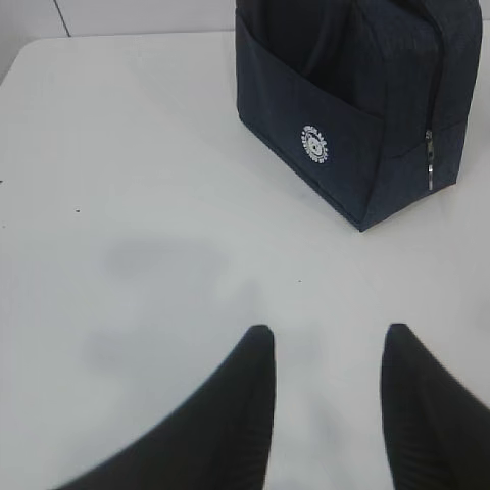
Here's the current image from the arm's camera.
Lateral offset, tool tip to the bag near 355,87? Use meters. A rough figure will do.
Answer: 0.02 to the right
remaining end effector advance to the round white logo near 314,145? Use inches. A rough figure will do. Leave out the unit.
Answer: 13
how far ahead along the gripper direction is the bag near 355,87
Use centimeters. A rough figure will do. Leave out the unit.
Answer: 27
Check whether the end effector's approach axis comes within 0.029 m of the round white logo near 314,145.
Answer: Yes
